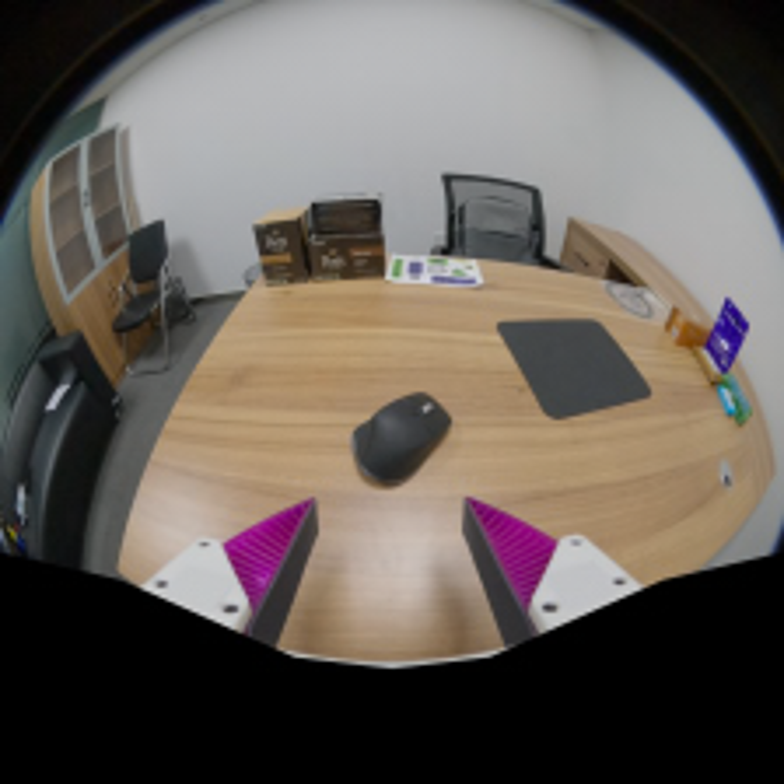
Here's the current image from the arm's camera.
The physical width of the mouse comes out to 2.5 inches.
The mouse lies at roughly 11.6 inches from the camera.
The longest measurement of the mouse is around 4.3 inches.
